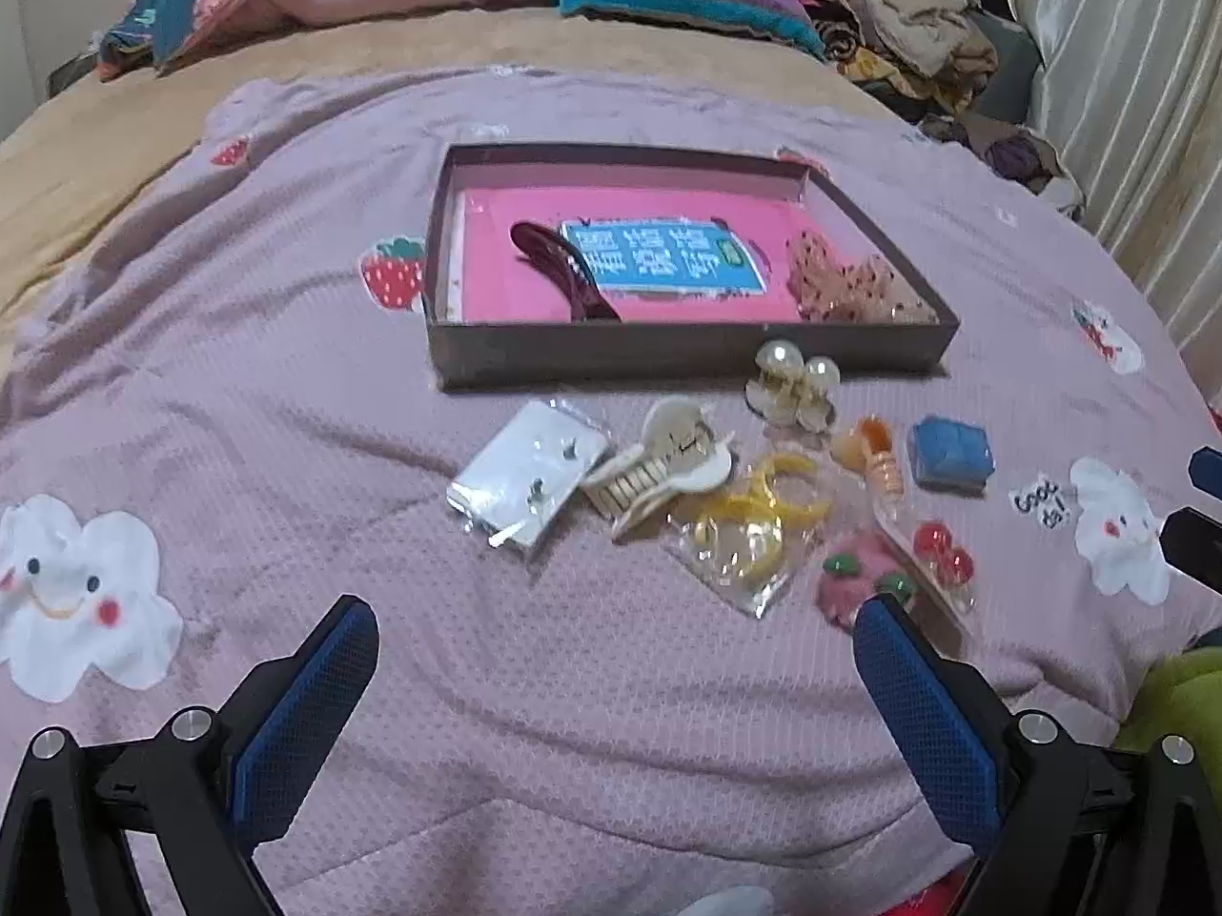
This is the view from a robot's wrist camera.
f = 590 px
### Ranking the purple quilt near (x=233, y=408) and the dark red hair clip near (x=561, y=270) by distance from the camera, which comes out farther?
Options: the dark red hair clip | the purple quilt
the dark red hair clip

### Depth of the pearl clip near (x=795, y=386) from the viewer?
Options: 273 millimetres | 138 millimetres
273 millimetres

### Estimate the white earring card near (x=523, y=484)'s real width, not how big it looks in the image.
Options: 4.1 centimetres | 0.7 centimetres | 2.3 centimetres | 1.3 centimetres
4.1 centimetres

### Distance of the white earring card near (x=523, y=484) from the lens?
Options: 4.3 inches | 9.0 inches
9.0 inches

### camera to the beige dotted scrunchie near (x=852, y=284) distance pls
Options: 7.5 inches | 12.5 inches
12.5 inches

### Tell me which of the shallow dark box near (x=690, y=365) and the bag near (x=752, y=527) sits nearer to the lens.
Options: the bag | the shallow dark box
the bag

